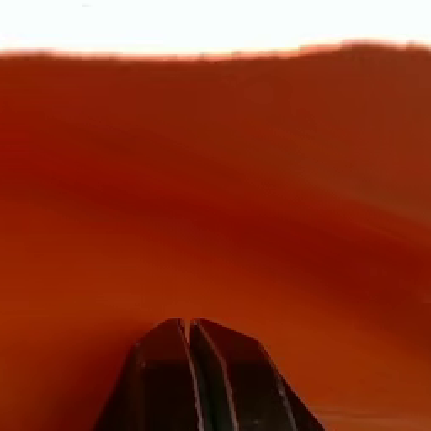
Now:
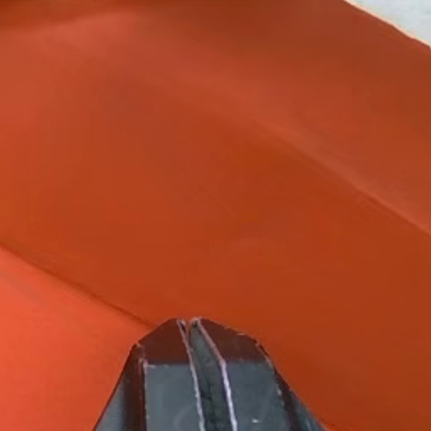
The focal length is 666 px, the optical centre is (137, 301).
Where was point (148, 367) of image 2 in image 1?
on the gripper
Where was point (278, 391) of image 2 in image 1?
on the gripper
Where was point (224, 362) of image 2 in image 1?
on the gripper
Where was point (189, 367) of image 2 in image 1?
on the gripper
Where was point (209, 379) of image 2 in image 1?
on the gripper
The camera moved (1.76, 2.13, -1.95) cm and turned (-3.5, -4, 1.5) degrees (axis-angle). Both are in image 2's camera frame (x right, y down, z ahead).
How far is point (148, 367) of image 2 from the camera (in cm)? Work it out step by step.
Match in image 1: it moves with the camera, so can't triangulate
Depth by eye: about 6.5 cm
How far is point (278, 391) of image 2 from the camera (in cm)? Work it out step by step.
Match in image 1: it moves with the camera, so can't triangulate
Depth by eye: about 6.2 cm
